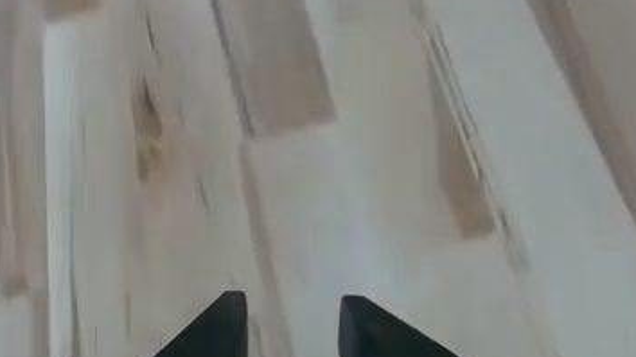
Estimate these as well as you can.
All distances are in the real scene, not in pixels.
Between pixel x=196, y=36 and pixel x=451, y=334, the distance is 17.5 cm.
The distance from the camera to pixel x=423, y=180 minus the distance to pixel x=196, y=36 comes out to -4.7 cm.
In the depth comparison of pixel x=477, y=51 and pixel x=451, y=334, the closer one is pixel x=451, y=334.
